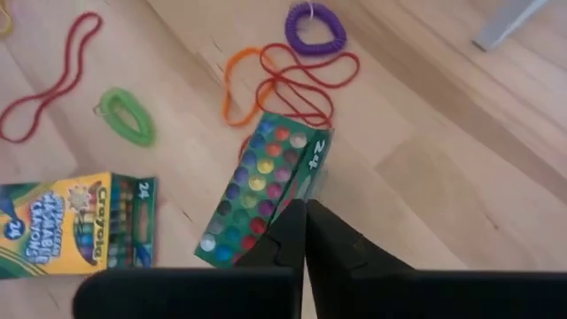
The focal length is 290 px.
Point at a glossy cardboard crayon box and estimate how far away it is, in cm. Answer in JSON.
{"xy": [75, 220], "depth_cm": 21.2}
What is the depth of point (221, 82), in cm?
24.7
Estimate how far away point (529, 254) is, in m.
0.188
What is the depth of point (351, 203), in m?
0.211
